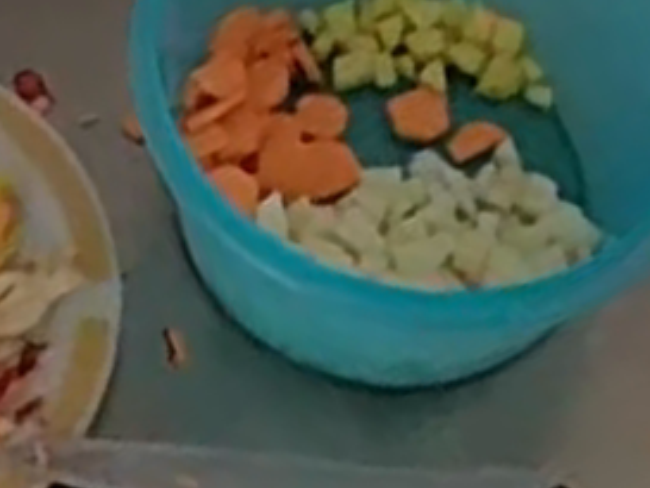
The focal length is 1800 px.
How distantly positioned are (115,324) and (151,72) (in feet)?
0.363

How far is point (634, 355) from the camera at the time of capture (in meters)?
0.692

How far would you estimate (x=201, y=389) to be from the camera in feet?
2.208

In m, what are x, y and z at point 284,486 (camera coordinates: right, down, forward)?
(-0.015, 0.088, 0.660)

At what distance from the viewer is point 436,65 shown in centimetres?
72.7

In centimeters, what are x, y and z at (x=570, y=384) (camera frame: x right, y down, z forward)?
(9.2, 5.2, 68.7)

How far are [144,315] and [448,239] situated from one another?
0.385 ft

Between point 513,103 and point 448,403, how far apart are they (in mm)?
131

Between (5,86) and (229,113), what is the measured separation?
92mm

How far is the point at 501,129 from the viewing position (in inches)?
28.38

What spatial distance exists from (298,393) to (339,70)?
0.441ft

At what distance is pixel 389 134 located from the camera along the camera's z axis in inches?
28.30

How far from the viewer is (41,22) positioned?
0.730m

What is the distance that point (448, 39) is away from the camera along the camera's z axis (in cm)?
72.5

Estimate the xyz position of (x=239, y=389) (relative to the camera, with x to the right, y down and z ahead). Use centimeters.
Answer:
(-3.2, 5.4, 67.7)

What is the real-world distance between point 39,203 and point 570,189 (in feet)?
0.693

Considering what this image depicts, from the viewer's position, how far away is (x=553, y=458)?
2.228 ft

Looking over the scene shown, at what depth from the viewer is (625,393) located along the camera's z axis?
688mm
